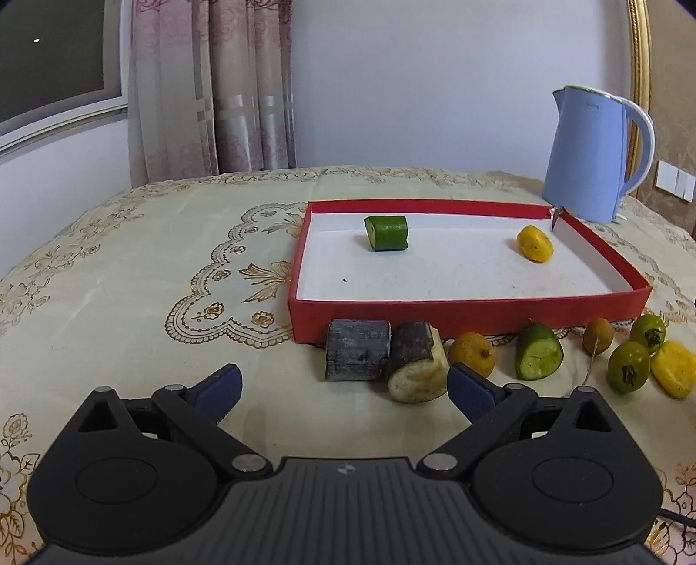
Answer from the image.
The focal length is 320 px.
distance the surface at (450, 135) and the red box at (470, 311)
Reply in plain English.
approx 1122 millimetres

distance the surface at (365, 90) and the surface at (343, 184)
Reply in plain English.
approx 840 millimetres

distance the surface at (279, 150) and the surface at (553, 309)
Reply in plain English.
approx 1104 millimetres

